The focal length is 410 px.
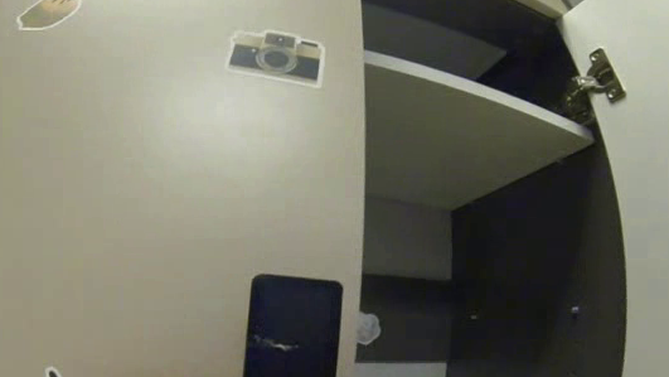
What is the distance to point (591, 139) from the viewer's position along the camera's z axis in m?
0.314

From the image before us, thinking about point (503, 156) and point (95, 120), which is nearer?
point (95, 120)

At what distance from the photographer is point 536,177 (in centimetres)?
39.9

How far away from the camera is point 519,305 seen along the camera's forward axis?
383 mm

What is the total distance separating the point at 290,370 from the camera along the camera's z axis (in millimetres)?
113

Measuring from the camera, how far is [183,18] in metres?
0.196

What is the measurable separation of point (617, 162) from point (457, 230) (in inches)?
11.53

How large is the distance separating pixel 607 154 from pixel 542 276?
15.5 cm

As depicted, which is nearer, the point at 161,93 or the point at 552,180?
the point at 161,93

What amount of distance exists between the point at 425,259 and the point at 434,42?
0.319m

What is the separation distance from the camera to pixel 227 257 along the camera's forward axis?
15.1 cm

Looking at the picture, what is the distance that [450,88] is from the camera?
11.22 inches

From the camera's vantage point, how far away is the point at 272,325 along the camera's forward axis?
0.117 metres

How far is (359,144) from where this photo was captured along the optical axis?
0.631 feet

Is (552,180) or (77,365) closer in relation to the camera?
(77,365)

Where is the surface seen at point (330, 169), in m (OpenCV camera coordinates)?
(-0.002, -0.010, 0.181)

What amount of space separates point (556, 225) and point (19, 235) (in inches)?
16.39

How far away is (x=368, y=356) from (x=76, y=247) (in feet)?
1.393

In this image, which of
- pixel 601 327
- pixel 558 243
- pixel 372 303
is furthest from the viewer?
pixel 372 303

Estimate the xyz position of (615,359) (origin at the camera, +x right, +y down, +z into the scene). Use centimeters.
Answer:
(23.0, 13.6, 23.5)

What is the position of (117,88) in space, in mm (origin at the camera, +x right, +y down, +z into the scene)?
(-100, -58, 167)

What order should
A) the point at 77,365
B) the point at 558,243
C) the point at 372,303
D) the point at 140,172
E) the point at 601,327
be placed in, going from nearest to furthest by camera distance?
the point at 77,365
the point at 140,172
the point at 601,327
the point at 558,243
the point at 372,303

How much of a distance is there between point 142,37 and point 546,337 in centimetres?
42.1
